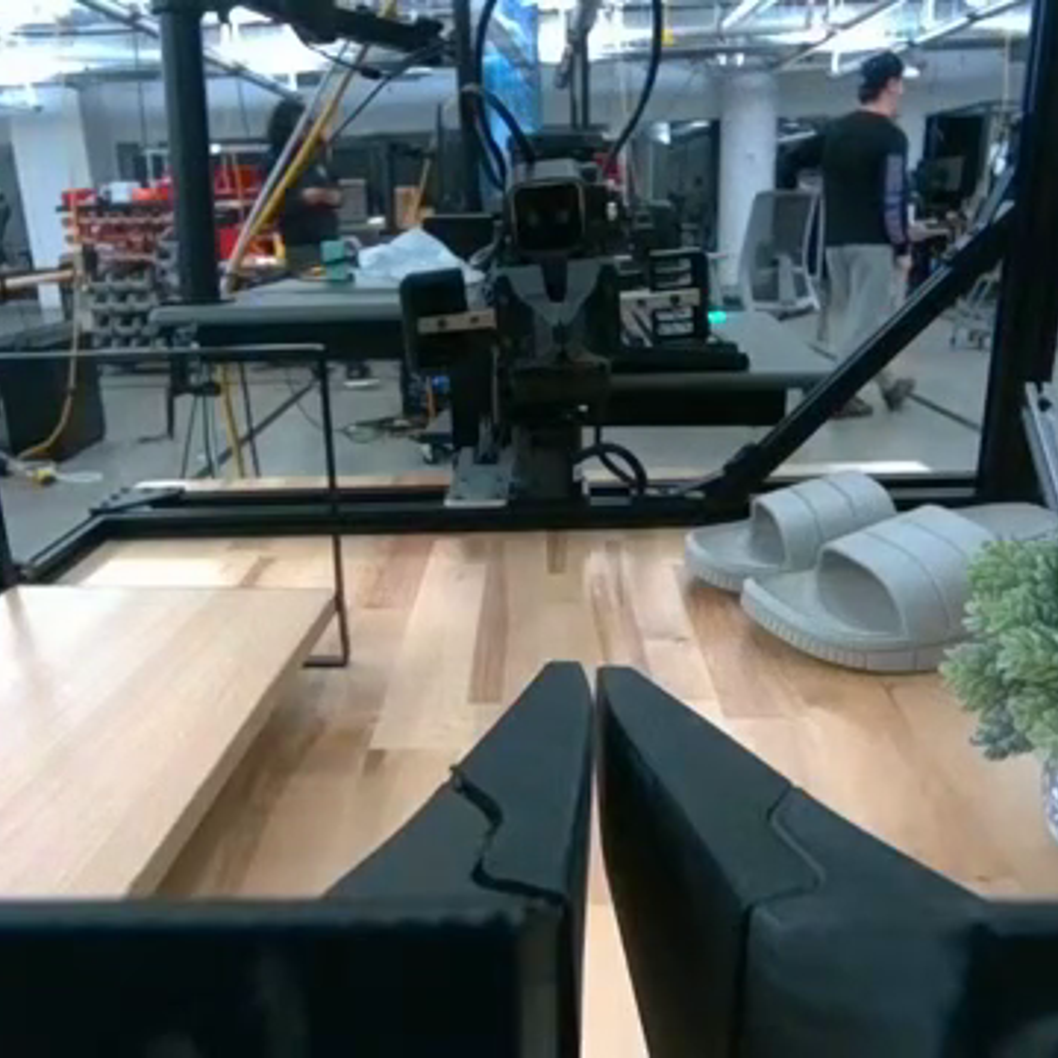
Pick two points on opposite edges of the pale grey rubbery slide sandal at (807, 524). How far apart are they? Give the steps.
True size ≈ 11.9 cm
Edges: (685, 562), (890, 499)
Apparent size = √((890 - 685)² + (562 - 499)²) = 214 px
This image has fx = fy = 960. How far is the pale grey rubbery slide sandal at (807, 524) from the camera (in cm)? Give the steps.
Depth = focal length × true size / apparent size = 960 × 11.9 / 214 = 53.4 cm
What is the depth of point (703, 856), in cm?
6.5
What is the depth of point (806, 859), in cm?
6.2
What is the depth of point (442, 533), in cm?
57.1
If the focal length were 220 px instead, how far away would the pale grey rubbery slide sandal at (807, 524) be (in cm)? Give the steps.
Depth = focal length × true size / apparent size = 220 × 11.9 / 214 = 12.2 cm
